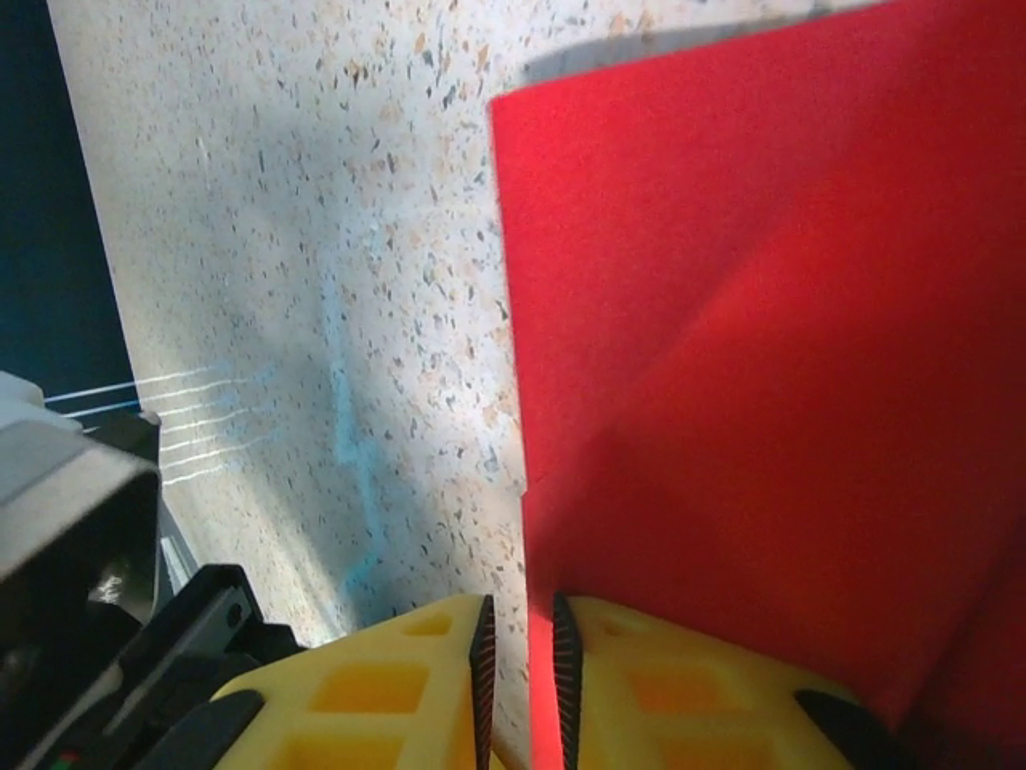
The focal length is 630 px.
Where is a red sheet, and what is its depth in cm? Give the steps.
Pixel: (763, 231)
Edges: (757, 35), (797, 661)
Size in the image = sqrt((797 - 757)^2 + (661 - 35)^2) = 627 px
Physical size: about 6.1 cm
Depth = focal length * physical size / size in the image = 630 * 6.1 / 627 = 6.1 cm
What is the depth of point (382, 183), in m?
0.12
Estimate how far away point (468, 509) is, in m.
0.12
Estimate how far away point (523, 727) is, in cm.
12.4
